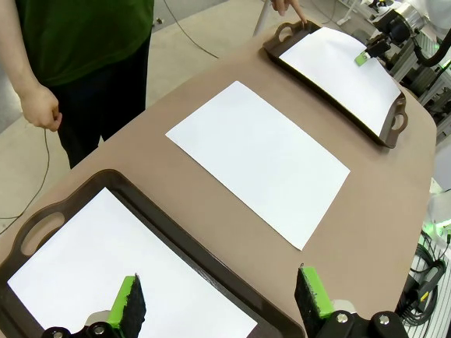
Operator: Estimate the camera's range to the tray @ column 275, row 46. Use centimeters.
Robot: Roughly 61.9 centimeters.
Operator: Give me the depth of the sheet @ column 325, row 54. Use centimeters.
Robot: Maybe 66.5 centimeters.
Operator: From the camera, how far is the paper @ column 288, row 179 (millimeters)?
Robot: I'd say 479 millimeters.
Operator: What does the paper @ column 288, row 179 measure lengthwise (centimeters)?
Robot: About 29.6 centimeters, I think.
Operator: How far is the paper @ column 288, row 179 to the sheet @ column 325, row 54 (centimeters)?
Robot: Somewhere around 44.1 centimeters.
